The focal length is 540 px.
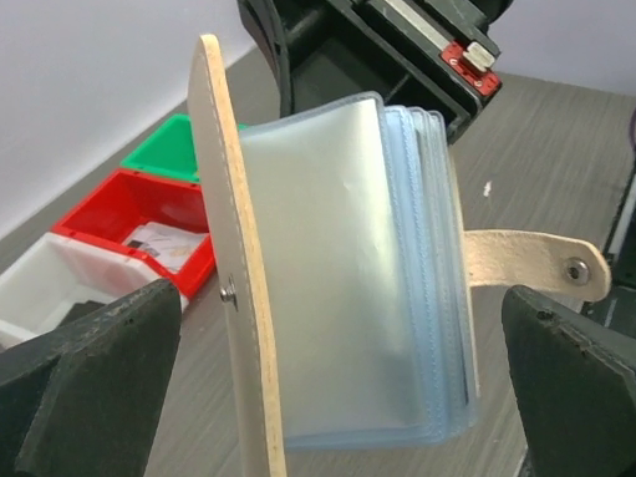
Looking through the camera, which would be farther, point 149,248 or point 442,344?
point 149,248

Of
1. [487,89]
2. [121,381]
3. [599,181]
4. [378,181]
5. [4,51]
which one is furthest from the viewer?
[4,51]

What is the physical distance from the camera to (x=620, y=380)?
0.270 ft

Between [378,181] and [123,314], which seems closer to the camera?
[123,314]

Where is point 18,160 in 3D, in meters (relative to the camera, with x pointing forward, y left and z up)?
(0.763, 0.414, 0.109)

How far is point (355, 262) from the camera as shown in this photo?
0.466 ft

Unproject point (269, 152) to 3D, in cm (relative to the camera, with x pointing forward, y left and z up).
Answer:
(14.9, 1.3, 2.4)

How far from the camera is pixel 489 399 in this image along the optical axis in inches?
19.06

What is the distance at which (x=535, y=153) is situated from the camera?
70.9 centimetres

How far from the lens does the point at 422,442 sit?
0.486 ft

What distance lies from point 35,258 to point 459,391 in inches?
22.55

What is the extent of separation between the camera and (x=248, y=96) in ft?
3.024

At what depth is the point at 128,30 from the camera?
0.843 meters

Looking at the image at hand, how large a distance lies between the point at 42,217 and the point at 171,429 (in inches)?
16.48

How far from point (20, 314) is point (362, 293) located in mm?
567

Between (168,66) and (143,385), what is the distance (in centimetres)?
88.9

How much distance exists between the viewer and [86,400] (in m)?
0.099

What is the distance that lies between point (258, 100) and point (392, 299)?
81.5cm

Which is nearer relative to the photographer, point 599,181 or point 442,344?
point 442,344

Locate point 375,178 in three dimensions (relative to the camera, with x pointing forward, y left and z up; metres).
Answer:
(0.140, -0.015, 0.016)

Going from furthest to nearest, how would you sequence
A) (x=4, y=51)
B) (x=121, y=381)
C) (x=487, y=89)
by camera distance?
(x=4, y=51) > (x=487, y=89) > (x=121, y=381)

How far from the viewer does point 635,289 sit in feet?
1.752
